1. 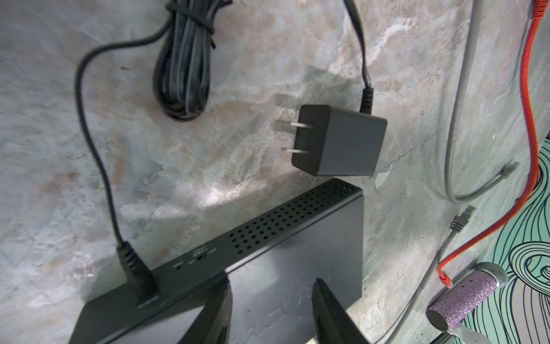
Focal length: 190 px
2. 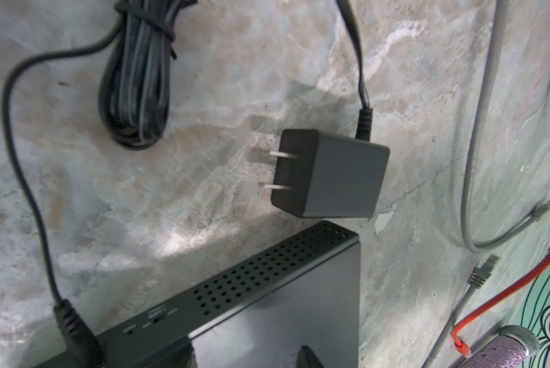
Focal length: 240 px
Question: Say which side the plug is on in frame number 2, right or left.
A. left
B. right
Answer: A

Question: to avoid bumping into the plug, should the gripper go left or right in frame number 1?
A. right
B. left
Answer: A

